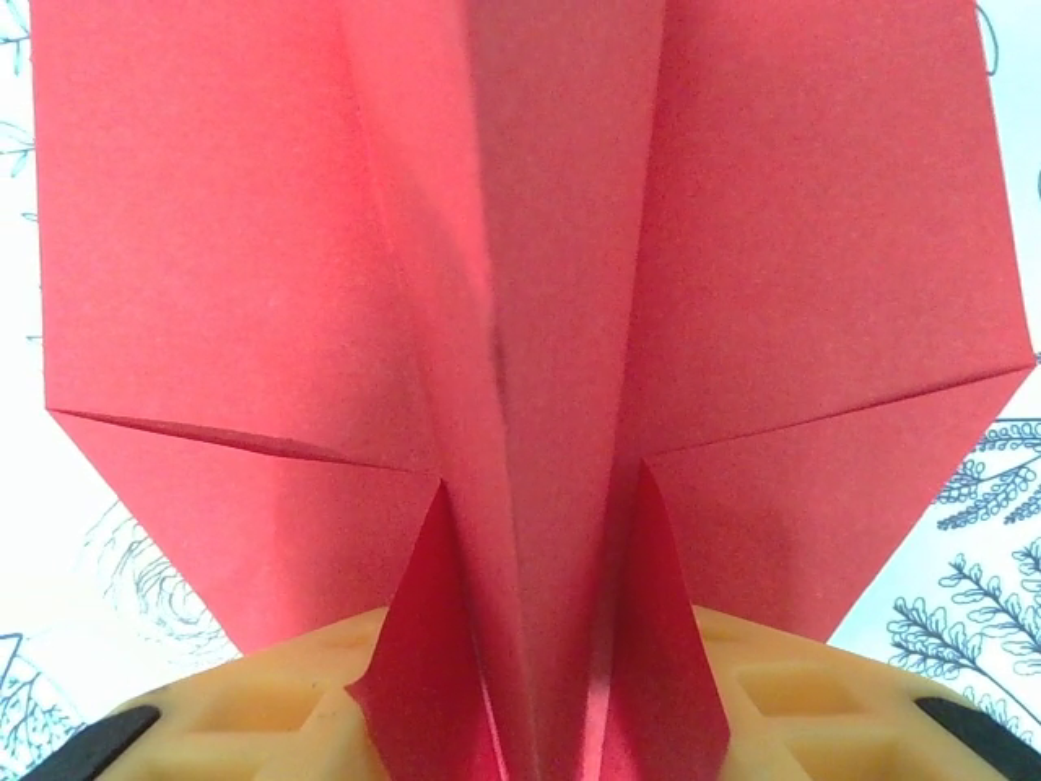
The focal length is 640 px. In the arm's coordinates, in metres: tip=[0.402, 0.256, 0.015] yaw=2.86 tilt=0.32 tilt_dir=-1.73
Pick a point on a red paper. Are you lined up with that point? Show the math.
Red paper: pixel (778, 236)
Going straight down, the gripper lands at: (533, 632)
Error right in the image: about 0.034 m
Error up in the image: about 0.056 m
Image right, in the arm's axes = (cos(yaw), sin(yaw)) = (cos(2.86), sin(2.86)) = (-0.961, 0.278)
Image up, in the arm's axes = (-sin(yaw), cos(yaw)) = (-0.278, -0.961)
Move = error right * image right + error up * image up = 0.034 * (-0.961, 0.278) + 0.056 * (-0.278, -0.961) = (-0.048, -0.044) m
New position = tip + move = (0.402, 0.256) + (-0.048, -0.044) = (0.354, 0.212) m
Distance to move = sqrt((-0.048)^2 + (-0.044)^2) = 0.065 m
Lined up (within 0.02 m)? 0.065 >= 0.02, so no
